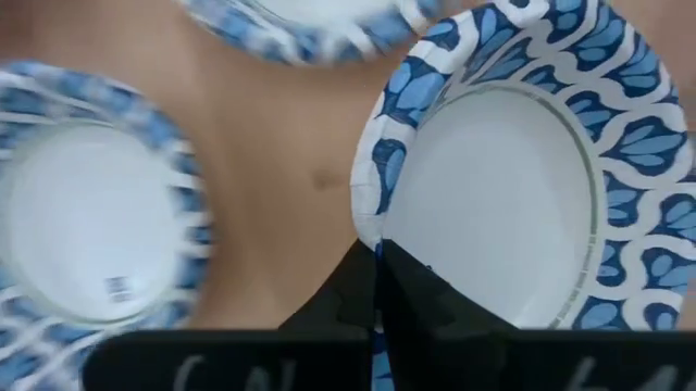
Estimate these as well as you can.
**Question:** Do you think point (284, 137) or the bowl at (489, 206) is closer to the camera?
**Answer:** The bowl at (489, 206)

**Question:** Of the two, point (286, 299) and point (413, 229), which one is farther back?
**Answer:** Point (286, 299)

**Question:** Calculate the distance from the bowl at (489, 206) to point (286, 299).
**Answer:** 14.3 cm

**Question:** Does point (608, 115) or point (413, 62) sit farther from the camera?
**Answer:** Point (608, 115)

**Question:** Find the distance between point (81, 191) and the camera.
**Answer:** 20.6 cm

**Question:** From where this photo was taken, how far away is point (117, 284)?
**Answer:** 20.9 cm

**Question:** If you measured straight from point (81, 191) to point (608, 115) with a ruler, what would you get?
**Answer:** 27.7 cm

